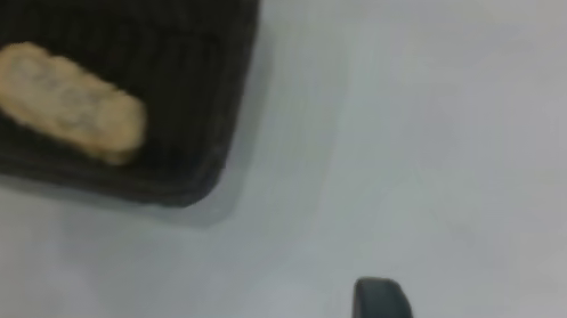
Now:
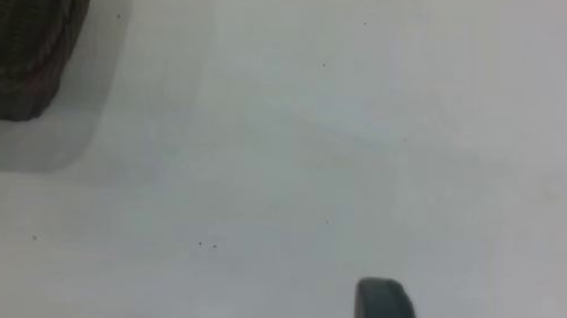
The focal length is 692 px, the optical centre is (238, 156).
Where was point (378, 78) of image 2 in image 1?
[506, 144]
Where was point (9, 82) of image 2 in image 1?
[174, 201]
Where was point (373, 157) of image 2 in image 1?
[491, 231]
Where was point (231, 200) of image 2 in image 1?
[356, 266]
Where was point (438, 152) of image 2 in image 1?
[556, 228]
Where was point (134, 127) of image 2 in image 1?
[274, 189]
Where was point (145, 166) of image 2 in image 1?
[283, 229]
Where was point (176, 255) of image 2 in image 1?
[307, 315]
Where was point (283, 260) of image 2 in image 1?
out of view
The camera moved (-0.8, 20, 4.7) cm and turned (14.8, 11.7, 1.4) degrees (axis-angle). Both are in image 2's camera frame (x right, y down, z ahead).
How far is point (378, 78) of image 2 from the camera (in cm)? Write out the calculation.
Same point in image 1: (506, 144)
Lens distortion: small
With the camera's turn undone = (506, 144) rotated by (-14.8, -11.7, -1.4) degrees = (360, 317)
Parallax in y = 317 − 78 = 239 px
Pixels from centre = 317 − 156 = 161 px
Depth = (focal length × move down − pixels from centre × move ahead) ÷ parallax = (692 × 20 − 161 × 4.7) ÷ 239 = (13840 − 756.7) ÷ 239 = 13083.3 ÷ 239 = 54.7 cm
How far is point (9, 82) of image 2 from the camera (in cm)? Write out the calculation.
Same point in image 1: (174, 201)
Lens distortion: small
With the camera's turn undone = (174, 201) rotated by (-14.8, -11.7, -1.4) degrees = (22, 398)
Parallax in y = 398 − 82 = 316 px
Pixels from centre = 398 − 156 = 242 px
Depth = (focal length × move down − pixels from centre × move ahead) ÷ parallax = (692 × 20 − 242 × 4.7) ÷ 316 = (13840 − 1137.4) ÷ 316 = 12702.6 ÷ 316 = 40.2 cm
